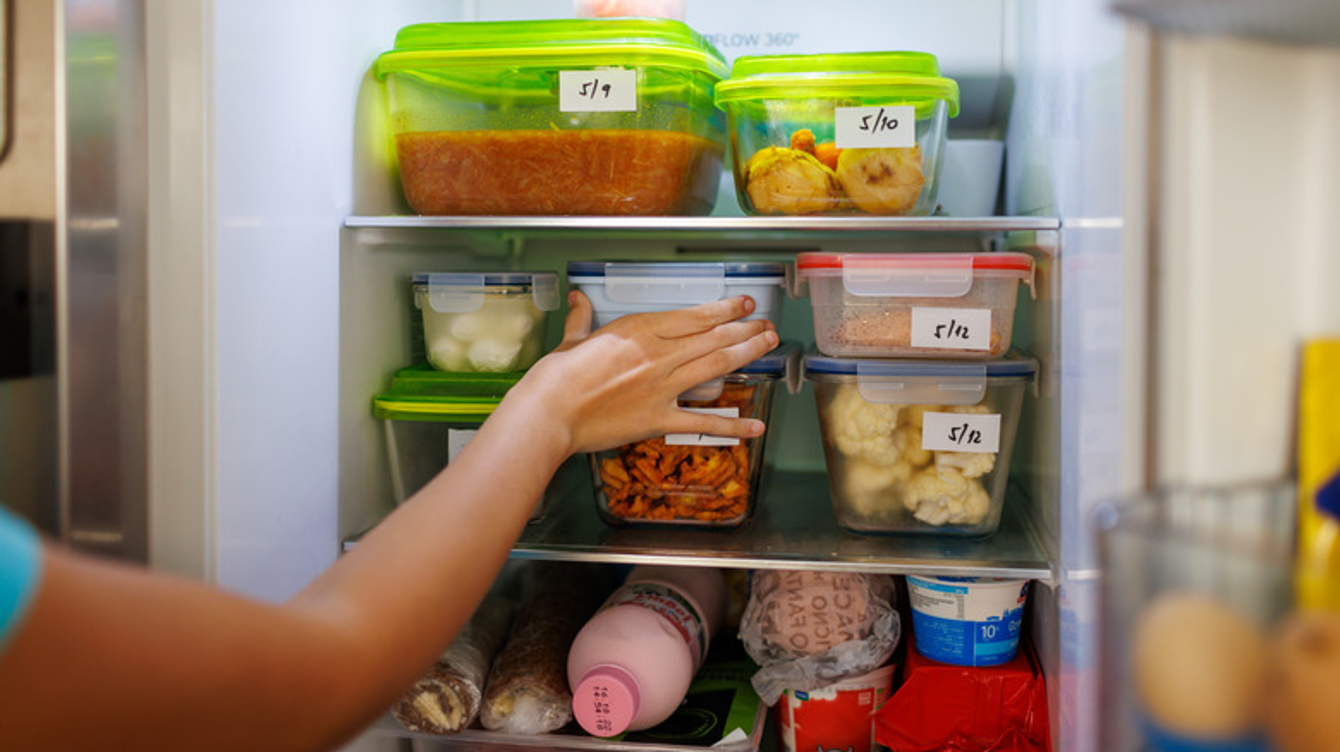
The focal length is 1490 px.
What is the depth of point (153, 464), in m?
0.82
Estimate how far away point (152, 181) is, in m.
0.81
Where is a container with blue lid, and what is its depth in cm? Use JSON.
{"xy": [918, 440], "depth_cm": 96.7}
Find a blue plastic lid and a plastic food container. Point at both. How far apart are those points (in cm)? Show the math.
Blue plastic lid: pixel (919, 366), depth ≈ 95.3 cm
Plastic food container: pixel (555, 115), depth ≈ 98.3 cm
Difference in the image plane ≈ 28.8 cm
Depth difference = 98.3 − 95.3 = 3.0 cm
Total distance = √(difference in the image plane² + depth difference²) = √(28.8² + 3.0²) = 29.0 cm
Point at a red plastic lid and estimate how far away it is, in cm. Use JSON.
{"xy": [918, 261], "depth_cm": 94.1}
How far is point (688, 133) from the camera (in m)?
0.99
